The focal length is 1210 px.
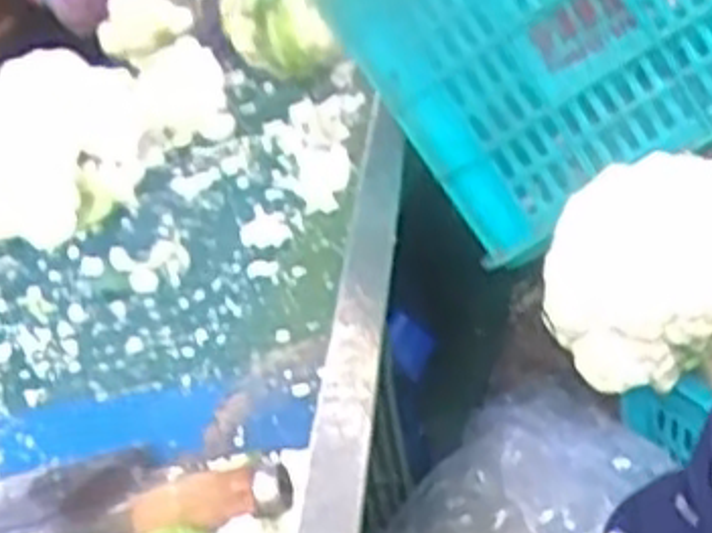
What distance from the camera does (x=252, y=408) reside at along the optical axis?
0.782m

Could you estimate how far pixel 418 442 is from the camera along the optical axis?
1342mm

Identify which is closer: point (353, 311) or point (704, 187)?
point (353, 311)

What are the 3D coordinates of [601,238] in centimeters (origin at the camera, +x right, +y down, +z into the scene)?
(18.2, -2.1, 88.3)

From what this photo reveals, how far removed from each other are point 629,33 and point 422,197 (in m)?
0.252

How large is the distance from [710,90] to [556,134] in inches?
5.20

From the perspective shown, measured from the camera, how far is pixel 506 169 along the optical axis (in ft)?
3.416

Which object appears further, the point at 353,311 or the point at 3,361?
the point at 3,361

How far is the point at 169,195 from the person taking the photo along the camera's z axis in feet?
3.779

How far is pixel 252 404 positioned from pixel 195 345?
11.7 cm

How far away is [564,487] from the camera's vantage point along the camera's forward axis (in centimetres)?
83.3

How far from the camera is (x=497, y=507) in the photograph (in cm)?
92.6

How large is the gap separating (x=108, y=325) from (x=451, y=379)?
1.740 feet

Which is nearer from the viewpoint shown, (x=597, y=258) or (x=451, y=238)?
(x=597, y=258)

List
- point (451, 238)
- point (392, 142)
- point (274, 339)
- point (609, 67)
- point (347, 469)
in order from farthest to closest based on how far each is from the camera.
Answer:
1. point (451, 238)
2. point (392, 142)
3. point (609, 67)
4. point (274, 339)
5. point (347, 469)

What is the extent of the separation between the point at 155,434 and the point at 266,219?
0.964 feet

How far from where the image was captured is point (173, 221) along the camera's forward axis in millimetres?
1086

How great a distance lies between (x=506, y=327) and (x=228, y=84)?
1.548 feet

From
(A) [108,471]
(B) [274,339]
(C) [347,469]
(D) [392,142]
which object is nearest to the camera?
(C) [347,469]

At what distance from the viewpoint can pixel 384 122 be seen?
112.2cm

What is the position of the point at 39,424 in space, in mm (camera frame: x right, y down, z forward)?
(-206, 103, 798)

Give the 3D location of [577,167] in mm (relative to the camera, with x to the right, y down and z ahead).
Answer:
(184, -83, 994)

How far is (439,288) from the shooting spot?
1246 millimetres
